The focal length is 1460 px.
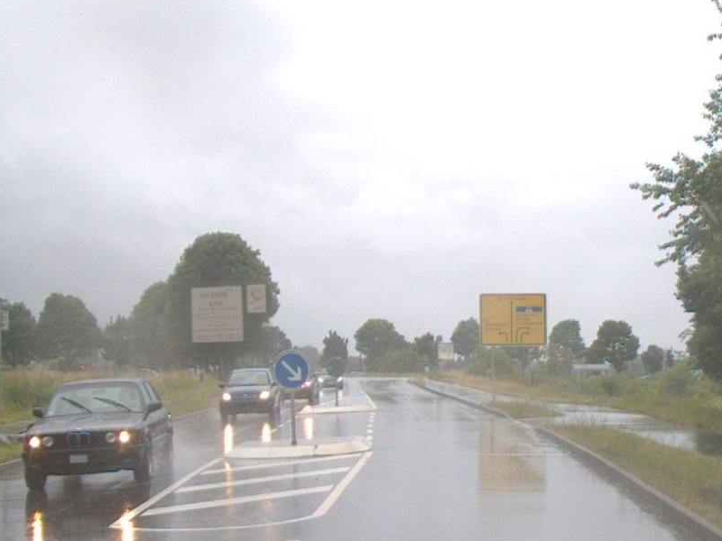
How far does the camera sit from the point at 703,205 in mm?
36943

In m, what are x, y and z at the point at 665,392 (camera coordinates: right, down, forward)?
(9.24, 3.53, 43.62)

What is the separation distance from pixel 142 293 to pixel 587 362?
182 feet

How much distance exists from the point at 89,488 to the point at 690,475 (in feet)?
26.9

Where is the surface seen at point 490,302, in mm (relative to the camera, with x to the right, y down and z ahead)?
(6962, 1648, 78547)

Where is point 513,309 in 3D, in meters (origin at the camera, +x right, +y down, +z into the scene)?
(8.24, 2.00, 78.42)

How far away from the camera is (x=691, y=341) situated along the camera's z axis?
5594cm

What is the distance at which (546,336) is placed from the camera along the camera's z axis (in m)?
78.3

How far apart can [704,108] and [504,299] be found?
39.9m

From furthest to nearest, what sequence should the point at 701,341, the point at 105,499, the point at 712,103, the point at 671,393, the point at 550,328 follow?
the point at 550,328 > the point at 701,341 > the point at 671,393 > the point at 712,103 > the point at 105,499

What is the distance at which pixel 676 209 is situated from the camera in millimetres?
36455

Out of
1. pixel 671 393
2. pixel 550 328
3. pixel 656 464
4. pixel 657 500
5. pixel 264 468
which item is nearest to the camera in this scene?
pixel 657 500

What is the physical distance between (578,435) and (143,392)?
841cm

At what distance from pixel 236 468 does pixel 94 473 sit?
227cm

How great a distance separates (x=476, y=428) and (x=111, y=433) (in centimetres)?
5907

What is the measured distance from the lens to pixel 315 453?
24535mm

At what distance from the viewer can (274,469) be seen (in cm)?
2471

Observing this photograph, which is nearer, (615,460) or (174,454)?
(615,460)

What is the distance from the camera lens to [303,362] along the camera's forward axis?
25.0 m

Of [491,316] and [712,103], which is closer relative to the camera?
[712,103]

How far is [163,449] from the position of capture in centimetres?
2141

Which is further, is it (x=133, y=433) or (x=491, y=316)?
(x=491, y=316)

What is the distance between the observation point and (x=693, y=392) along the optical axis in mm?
43484
